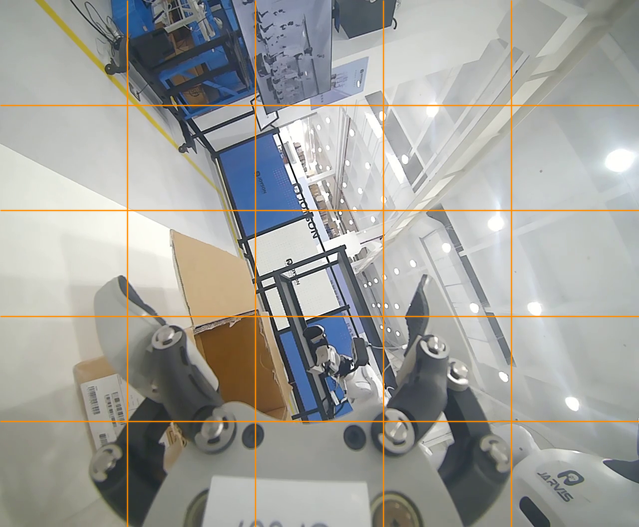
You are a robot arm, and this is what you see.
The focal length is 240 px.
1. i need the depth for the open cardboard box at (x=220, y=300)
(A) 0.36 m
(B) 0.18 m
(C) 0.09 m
A
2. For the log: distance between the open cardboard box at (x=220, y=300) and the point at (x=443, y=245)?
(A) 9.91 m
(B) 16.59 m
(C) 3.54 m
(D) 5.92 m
D
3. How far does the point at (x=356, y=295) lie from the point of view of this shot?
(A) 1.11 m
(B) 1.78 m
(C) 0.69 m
A
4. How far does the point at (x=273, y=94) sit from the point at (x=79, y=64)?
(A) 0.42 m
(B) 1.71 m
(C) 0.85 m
B
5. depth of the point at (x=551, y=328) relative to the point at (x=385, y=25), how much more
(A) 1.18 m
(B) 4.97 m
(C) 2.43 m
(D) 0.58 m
A
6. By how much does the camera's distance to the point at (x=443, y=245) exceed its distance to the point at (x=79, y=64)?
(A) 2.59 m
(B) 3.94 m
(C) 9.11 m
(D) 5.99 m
B
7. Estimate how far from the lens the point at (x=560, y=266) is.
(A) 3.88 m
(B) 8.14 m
A
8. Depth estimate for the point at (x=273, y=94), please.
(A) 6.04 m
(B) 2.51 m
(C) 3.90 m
B
